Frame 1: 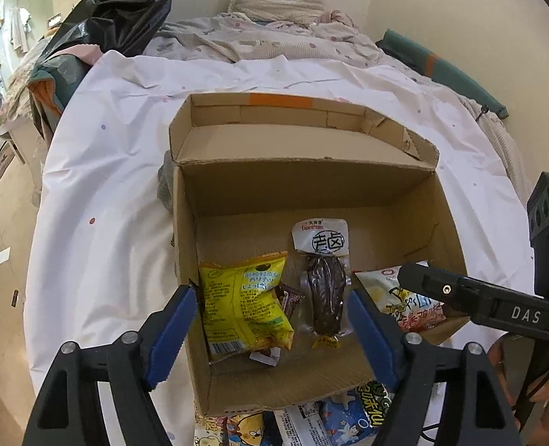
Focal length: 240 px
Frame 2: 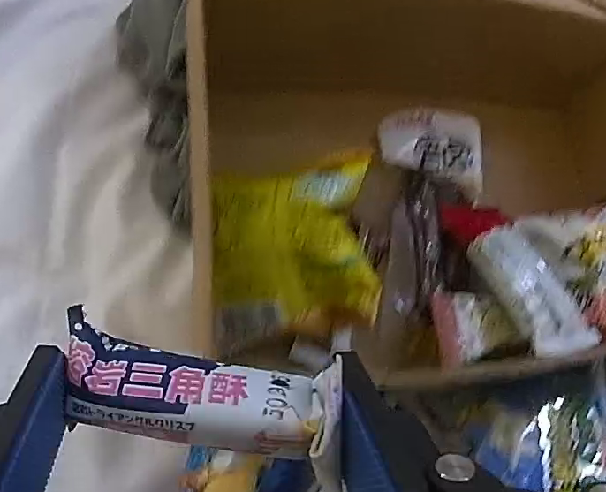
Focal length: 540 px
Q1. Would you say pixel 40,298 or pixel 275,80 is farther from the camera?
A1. pixel 275,80

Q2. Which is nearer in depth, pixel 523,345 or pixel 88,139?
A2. pixel 523,345

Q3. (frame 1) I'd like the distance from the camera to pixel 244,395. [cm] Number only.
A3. 14.1

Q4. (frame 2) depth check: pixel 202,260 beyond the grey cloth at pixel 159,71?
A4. No.

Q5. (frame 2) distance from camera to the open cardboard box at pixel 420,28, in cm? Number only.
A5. 28.0

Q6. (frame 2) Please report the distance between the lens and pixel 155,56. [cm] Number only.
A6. 32.6

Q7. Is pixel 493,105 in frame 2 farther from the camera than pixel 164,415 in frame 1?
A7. Yes.

